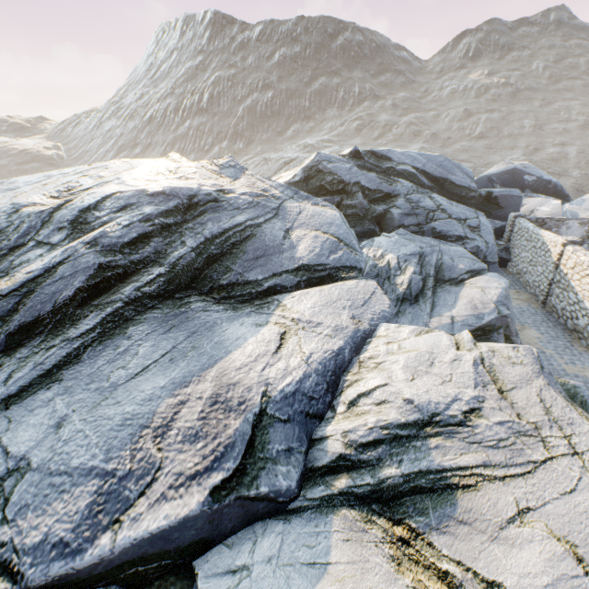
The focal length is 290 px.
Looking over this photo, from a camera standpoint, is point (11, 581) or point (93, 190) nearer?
point (11, 581)

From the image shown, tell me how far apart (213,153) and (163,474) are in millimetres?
79414

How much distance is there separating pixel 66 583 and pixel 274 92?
92819 mm

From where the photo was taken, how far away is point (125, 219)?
8.81 m

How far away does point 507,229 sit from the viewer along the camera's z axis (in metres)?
18.6

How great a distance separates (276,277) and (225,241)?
7.43ft

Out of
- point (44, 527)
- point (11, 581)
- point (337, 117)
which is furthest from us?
point (337, 117)

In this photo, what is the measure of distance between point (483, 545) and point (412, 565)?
95cm

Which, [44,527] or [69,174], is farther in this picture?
[69,174]

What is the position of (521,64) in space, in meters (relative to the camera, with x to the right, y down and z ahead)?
(60.13, -60.86, 78.06)

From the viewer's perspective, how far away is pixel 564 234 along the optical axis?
17938 mm

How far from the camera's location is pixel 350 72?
79250mm

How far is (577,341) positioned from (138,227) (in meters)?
16.4

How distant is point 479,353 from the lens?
5805 mm

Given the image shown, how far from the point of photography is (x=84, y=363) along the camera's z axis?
6.45m

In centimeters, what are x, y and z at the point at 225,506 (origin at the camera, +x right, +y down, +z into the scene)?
(-103, 315, 437)

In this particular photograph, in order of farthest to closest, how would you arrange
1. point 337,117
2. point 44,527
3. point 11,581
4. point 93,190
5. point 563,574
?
1. point 337,117
2. point 93,190
3. point 44,527
4. point 11,581
5. point 563,574

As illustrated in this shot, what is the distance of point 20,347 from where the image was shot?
6.59m

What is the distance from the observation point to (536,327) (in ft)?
41.2

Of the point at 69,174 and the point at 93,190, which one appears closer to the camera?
the point at 93,190

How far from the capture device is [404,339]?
6773 mm

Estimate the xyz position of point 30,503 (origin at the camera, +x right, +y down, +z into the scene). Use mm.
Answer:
(-3812, 3027, 4258)

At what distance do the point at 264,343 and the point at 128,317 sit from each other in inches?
141
